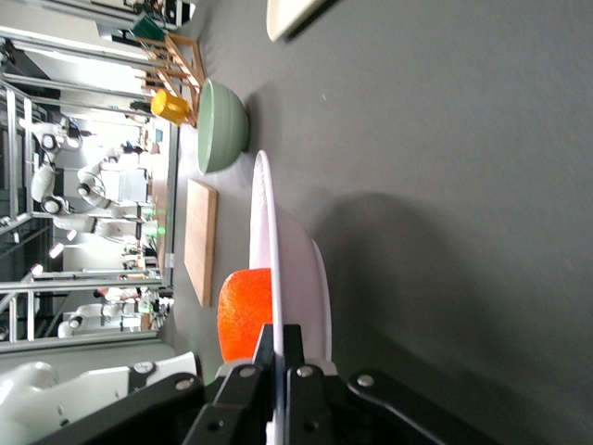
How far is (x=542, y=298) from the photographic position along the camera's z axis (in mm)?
134

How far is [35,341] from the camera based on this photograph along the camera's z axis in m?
1.323

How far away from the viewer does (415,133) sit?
19.9 centimetres

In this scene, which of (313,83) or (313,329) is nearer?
(313,329)

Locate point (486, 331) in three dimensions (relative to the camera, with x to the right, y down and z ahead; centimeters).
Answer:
(8.2, 4.7, 15.5)

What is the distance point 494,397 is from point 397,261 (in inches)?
3.22

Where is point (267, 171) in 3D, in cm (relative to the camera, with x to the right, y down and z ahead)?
(-1.7, -2.7, 18.6)

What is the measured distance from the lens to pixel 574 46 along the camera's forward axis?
0.127 metres

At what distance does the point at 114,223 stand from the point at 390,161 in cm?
259.8

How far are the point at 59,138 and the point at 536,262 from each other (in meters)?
2.736

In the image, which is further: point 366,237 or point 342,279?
point 342,279

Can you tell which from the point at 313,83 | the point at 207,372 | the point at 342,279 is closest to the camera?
the point at 342,279

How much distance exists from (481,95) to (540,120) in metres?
0.032

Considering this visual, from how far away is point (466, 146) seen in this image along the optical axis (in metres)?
0.168

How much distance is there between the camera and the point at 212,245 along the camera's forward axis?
27.34 inches

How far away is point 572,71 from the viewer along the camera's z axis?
0.418 feet

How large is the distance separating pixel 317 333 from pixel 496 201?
97mm

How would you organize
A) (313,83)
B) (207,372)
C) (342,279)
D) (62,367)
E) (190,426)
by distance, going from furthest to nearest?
(62,367) → (207,372) → (313,83) → (342,279) → (190,426)

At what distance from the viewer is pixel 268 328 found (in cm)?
15.4

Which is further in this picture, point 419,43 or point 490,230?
point 419,43

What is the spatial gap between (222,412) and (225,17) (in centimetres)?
75.1

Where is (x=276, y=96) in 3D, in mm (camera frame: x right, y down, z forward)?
(-26, -144, 407)

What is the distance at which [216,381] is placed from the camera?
0.121m
